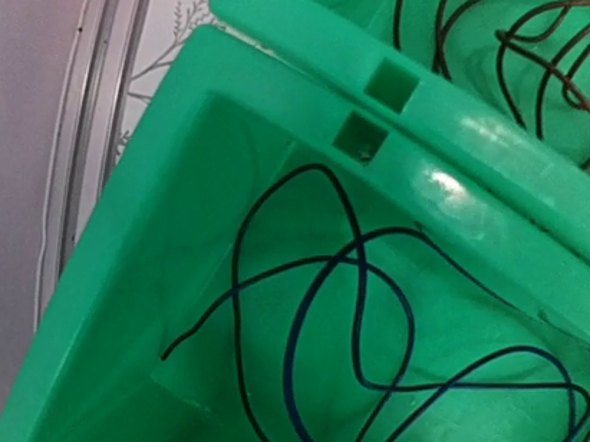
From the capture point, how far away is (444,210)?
0.074 m

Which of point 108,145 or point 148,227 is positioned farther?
point 108,145

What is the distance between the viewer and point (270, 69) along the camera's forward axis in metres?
0.077

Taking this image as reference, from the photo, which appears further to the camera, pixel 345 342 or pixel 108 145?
pixel 108 145

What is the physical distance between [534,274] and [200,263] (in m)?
0.092

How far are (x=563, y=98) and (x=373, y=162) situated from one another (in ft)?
0.325

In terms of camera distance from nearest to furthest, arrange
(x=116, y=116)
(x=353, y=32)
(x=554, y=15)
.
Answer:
(x=353, y=32)
(x=554, y=15)
(x=116, y=116)

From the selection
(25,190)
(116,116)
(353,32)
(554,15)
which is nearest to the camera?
(353,32)

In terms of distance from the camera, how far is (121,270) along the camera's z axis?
87mm

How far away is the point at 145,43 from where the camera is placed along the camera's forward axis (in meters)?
0.165

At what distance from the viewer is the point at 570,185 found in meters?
0.069

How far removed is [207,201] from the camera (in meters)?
0.111

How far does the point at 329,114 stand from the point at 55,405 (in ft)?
0.270

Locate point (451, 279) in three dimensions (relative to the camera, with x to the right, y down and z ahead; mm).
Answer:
(49, 18, 148)

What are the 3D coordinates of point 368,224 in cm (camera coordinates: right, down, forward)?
(2.3, 0.1, 15.1)

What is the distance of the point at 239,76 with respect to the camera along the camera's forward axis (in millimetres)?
78

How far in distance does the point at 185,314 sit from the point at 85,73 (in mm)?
139

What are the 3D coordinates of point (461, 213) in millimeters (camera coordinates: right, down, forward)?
(26, -1, 73)

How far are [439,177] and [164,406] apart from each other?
124mm

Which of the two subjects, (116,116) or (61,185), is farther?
(61,185)

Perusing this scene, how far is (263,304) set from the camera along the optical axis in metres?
0.159

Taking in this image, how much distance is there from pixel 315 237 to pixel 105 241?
0.081 m

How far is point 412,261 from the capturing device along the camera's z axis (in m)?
0.150
